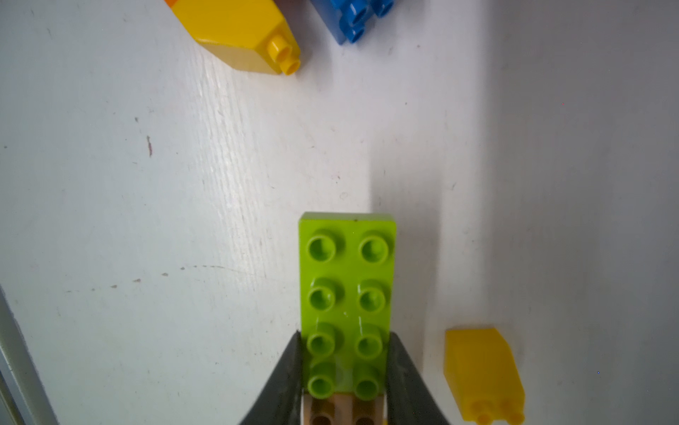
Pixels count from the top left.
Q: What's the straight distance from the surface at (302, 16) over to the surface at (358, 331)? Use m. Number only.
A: 0.133
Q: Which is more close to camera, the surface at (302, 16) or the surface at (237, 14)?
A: surface at (237, 14)
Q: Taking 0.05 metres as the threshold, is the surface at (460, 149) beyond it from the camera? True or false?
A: True
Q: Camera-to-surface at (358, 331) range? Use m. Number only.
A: 0.085
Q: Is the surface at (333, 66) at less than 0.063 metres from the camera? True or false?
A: False
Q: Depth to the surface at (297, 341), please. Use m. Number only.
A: 0.086
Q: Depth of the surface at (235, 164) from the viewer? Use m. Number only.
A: 0.130
